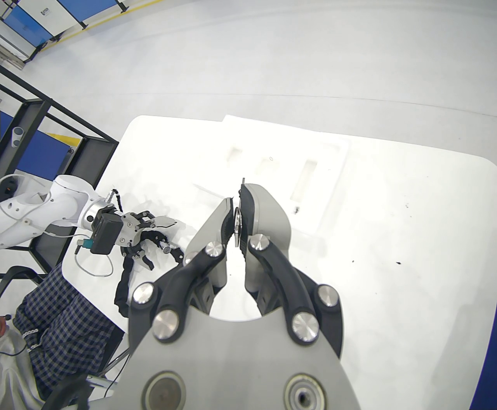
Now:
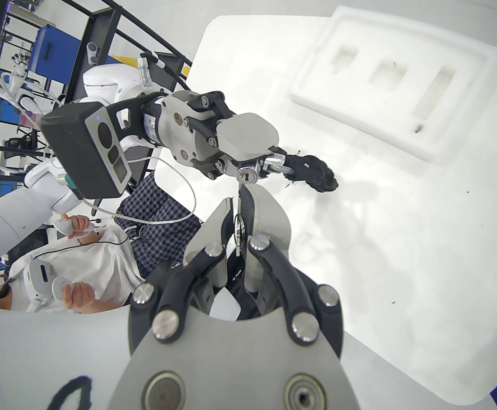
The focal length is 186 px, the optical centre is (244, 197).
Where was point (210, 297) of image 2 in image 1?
on the gripper
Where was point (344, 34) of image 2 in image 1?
[234, 136]
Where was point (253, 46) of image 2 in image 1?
[167, 141]
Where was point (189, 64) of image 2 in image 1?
hidden
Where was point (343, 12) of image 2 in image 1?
[231, 118]
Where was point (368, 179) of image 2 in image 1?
hidden
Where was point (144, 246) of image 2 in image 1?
[44, 357]
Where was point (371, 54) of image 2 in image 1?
[254, 151]
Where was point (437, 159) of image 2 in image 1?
[321, 234]
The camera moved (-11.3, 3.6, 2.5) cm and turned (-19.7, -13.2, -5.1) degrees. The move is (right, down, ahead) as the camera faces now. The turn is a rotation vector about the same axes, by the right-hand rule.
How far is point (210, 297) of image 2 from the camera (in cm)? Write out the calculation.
Same point in image 1: it moves with the camera, so can't triangulate
Depth by eye ≈ 8.6 cm
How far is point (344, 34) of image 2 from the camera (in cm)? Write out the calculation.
Same point in image 1: (234, 136)
Lens distortion: too large to triangulate
Depth by eye ≈ 35.2 cm
